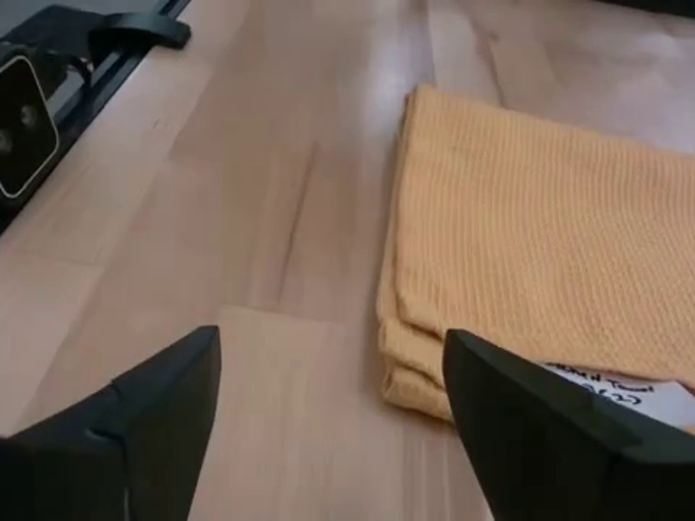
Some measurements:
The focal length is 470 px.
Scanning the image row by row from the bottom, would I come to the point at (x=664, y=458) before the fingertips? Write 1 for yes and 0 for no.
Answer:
1
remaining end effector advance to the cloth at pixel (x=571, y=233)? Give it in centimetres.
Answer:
approx. 12.1 centimetres
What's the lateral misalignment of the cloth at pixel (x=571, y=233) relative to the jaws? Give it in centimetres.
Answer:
right: 12.4 centimetres
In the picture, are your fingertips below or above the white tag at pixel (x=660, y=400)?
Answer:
above
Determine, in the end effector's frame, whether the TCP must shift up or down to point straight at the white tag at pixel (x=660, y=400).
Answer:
down
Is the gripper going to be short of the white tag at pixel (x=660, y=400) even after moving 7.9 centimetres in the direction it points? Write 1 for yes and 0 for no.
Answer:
0
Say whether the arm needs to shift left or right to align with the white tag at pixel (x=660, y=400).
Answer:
right
